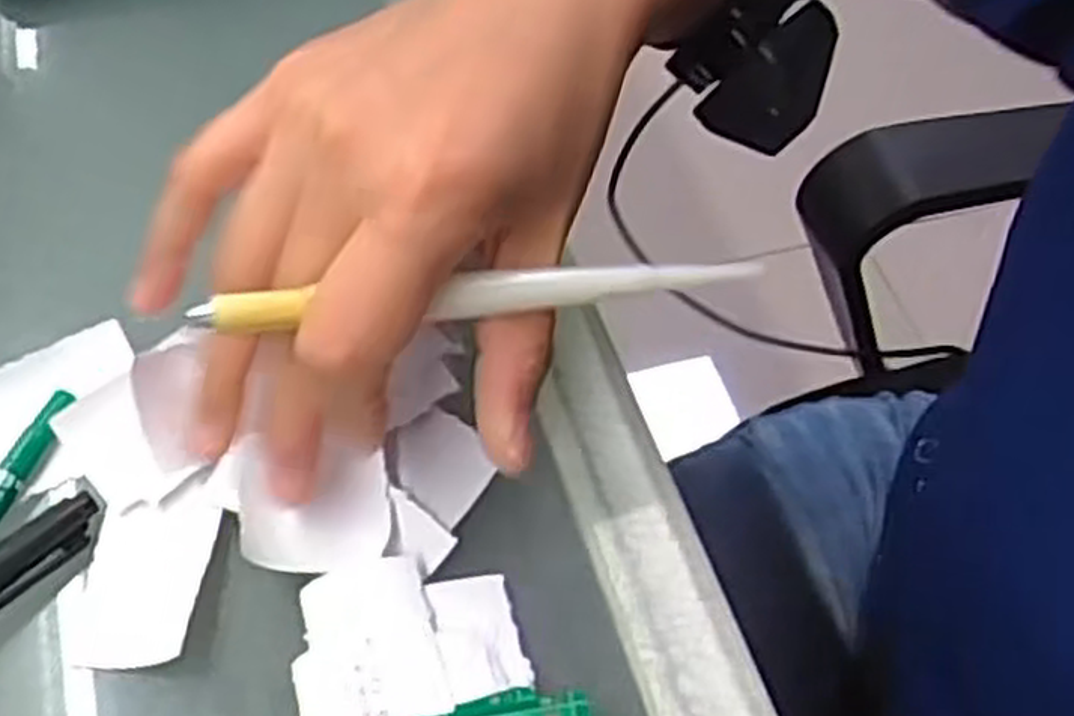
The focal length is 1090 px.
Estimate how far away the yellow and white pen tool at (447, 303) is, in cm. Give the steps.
Edge pixels: (188, 317), (753, 277)
True size across the line of sight ~ 13.4 cm
Size in pixels = sqrt((753 - 188)**2 + (317 - 277)**2) = 566 px
Distance = focal length * true size / size in pixels = 1090 * 13.4 / 566 = 25.8 cm
